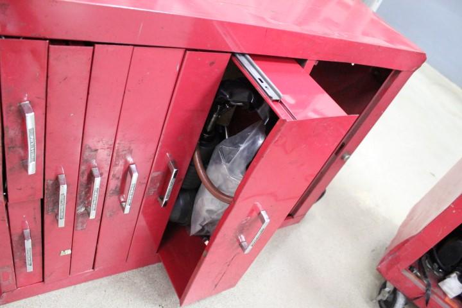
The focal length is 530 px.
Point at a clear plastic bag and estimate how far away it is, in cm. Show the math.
Location: (225, 176)
Endpoints: (193, 234), (260, 121)
Apparent size = √((260 − 193)² + (234 − 121)²) = 131 px
Actual size ≈ 29.0 cm
Depth = focal length × actual size ÷ apparent size = 530 × 29.0 ÷ 131 = 117.3 cm
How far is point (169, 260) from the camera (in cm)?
133.6
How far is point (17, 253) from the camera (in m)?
1.082
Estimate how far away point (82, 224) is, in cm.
111.3
